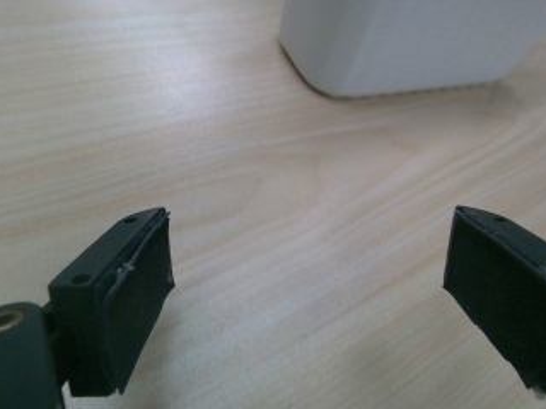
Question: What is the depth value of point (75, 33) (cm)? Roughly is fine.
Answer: 18 cm

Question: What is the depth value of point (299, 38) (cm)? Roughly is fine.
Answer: 18 cm

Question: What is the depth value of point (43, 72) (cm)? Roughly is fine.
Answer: 16 cm

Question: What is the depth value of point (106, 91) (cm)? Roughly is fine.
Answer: 16 cm

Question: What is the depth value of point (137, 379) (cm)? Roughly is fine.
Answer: 10 cm

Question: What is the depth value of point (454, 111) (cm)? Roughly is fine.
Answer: 21 cm

